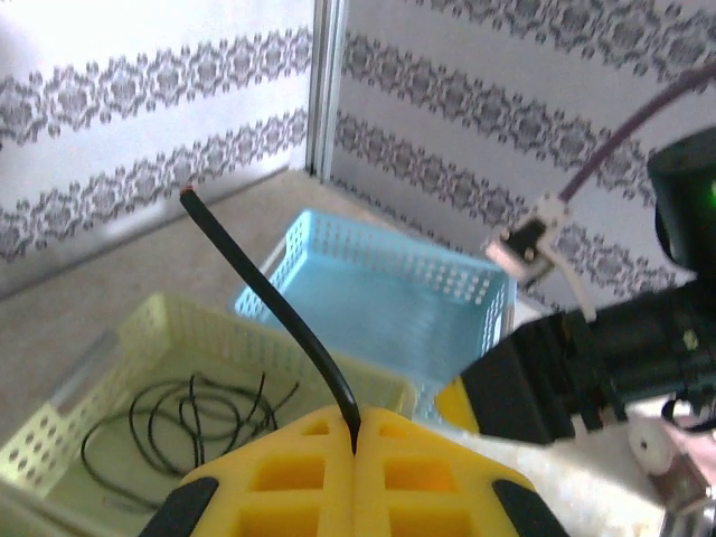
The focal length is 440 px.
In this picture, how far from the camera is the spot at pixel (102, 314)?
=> Its depth is about 52.7 centimeters.
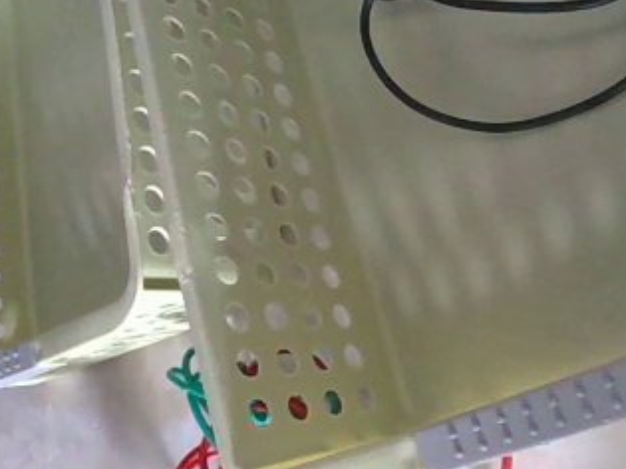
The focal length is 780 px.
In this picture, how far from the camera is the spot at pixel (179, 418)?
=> Its depth is about 35.5 centimeters.
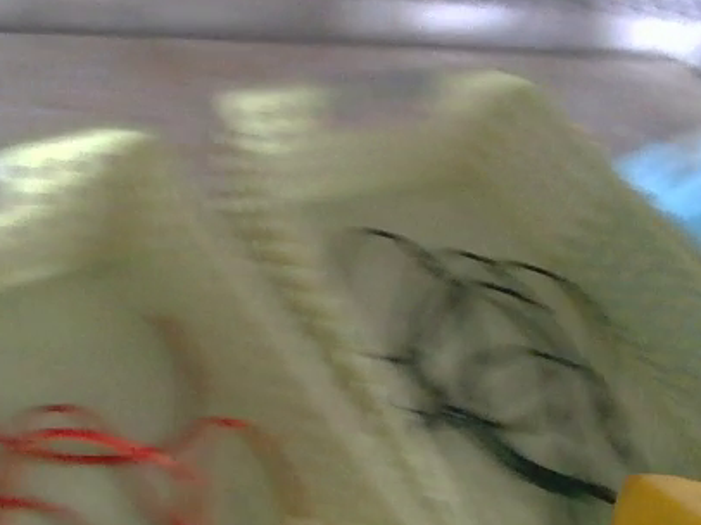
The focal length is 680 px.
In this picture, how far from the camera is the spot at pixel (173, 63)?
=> Its depth is about 47.9 centimeters.
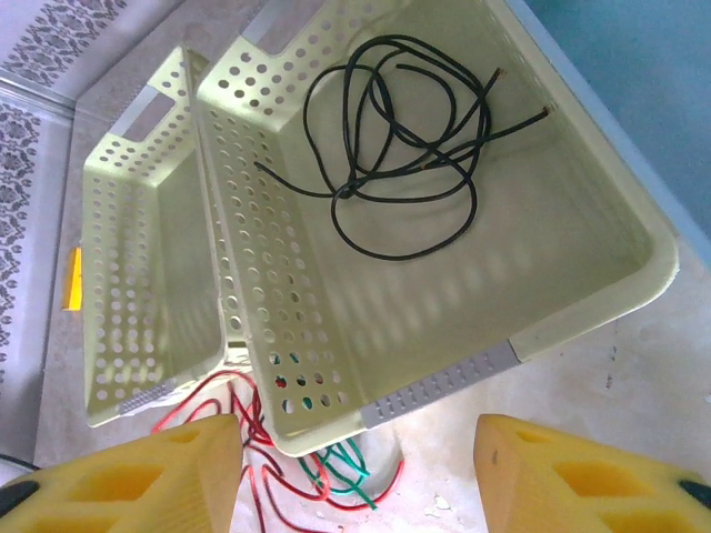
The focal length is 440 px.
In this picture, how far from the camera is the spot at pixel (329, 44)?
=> Its depth is about 34.6 centimeters.
